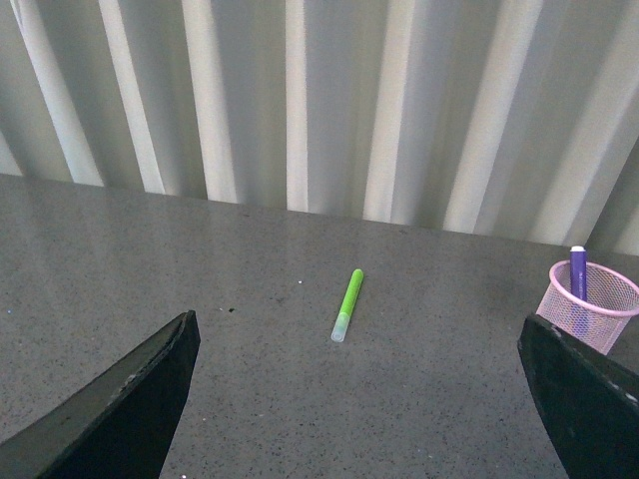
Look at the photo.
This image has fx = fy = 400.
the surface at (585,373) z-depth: 77 millimeters
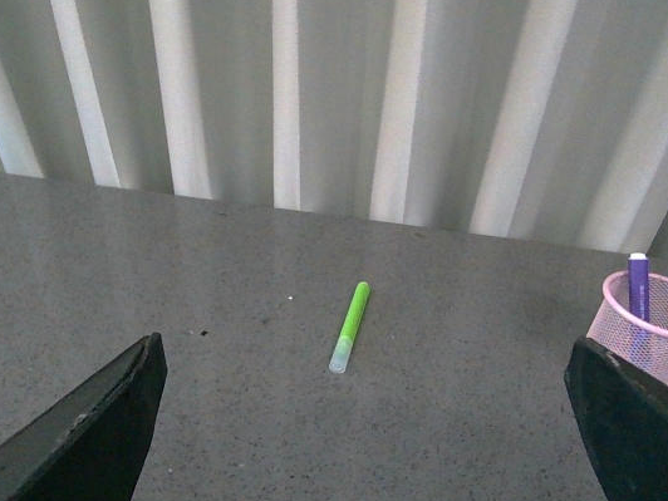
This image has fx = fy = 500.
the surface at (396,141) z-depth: 654 millimeters
